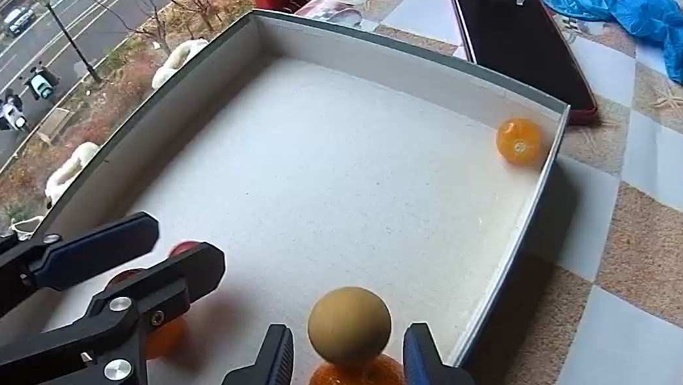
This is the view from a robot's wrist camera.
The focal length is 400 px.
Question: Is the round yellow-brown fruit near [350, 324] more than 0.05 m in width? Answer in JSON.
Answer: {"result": false}

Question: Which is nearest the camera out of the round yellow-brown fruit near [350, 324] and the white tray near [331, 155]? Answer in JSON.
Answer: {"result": "round yellow-brown fruit"}

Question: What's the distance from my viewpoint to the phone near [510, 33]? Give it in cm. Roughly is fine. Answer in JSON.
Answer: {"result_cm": 24}

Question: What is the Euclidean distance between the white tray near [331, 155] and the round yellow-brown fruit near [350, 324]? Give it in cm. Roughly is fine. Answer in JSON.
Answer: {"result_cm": 12}

